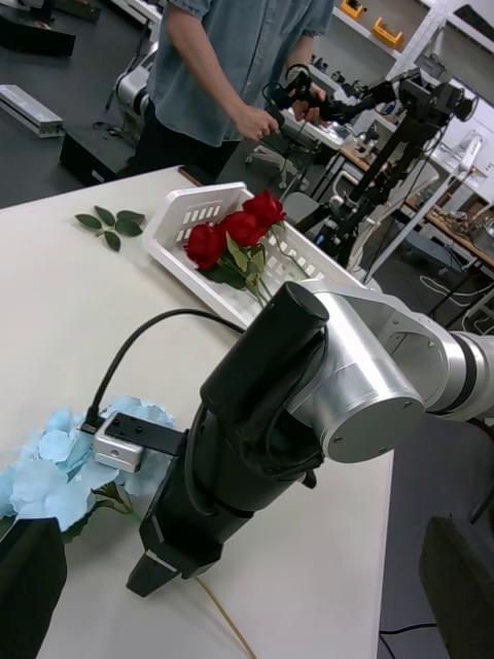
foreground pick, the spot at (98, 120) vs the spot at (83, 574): spot at (83, 574)
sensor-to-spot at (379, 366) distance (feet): 0.8
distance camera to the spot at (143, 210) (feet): 2.7
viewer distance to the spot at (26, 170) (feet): 6.7
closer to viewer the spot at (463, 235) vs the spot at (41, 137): spot at (41, 137)
